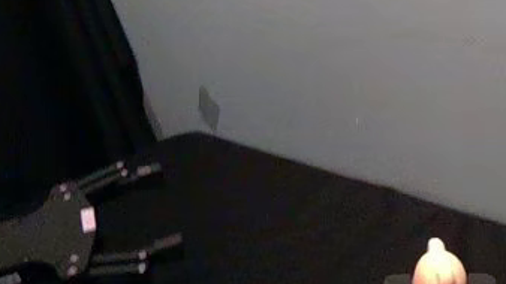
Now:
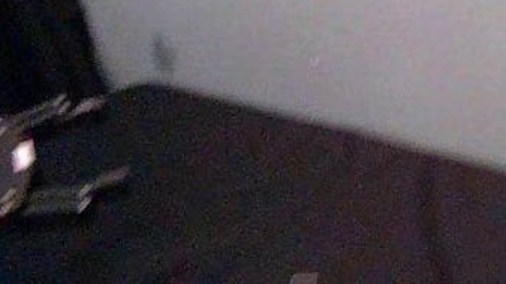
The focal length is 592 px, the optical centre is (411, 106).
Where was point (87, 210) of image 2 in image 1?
[145, 272]
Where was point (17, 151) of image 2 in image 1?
[83, 214]
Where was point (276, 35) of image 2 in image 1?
[318, 94]
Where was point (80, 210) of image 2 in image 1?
[139, 272]
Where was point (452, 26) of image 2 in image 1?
[488, 94]
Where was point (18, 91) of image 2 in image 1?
[71, 137]
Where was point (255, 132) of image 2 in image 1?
[295, 186]
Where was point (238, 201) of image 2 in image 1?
[280, 256]
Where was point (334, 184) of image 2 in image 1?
[372, 243]
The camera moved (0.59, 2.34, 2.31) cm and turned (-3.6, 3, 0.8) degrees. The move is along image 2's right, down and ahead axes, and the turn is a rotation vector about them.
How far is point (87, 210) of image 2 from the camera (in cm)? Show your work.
In image 1: (145, 272)
Lens distortion: small
Corrected for the turn = (145, 272) rotated by (3.6, -3, -0.8) degrees = (114, 240)
Shift in y = 240 - 210 = 30 px
Pixels from centre = 240 - 106 = 134 px
Depth = (focal length * move down - pixels from centre * move ahead) / shift = (592 * 2.34 - 134 * 2.31) / 30 = (1385.28 - 309.54) / 30 = 1075.74 / 30 = 35.9 cm
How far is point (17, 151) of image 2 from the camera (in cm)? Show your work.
In image 1: (83, 214)
Lens distortion: too large to triangulate
Depth ≈ 37.8 cm
